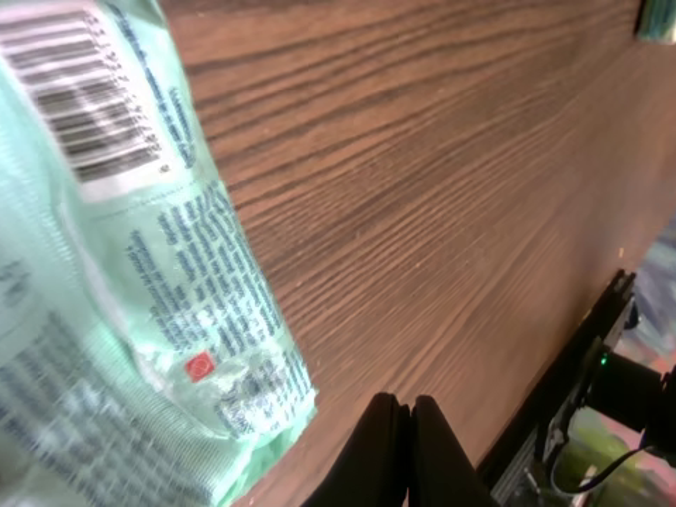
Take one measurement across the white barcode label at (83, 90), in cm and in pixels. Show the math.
True span ≈ 1.5 cm
Endpoints: (40, 116), (127, 65)
Span in the image = √((127 − 40)² + (116 − 65)²) = 101 px
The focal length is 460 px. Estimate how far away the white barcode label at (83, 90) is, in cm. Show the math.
Distance = focal length × true span / span in the image = 460 × 1.5 / 101 = 6.8 cm
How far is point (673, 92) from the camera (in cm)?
46.0
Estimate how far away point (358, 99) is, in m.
0.141
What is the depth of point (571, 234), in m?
0.355
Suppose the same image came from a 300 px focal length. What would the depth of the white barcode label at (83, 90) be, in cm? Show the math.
Distance = focal length × true span / span in the image = 300 × 1.5 / 101 = 4.5 cm
